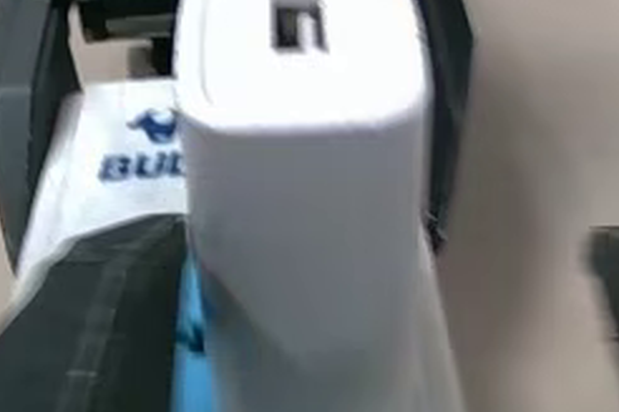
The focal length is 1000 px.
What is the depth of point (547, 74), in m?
0.234
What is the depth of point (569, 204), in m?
0.197
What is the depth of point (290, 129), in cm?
9.5
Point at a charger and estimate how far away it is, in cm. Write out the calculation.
Pixel: (290, 149)
Edges: (187, 207), (426, 185)
Apparent size = √((426 - 187)² + (207 - 185)²) = 240 px
True size ≈ 2.4 cm
Depth = focal length × true size / apparent size = 1000 × 2.4 / 240 = 10.0 cm
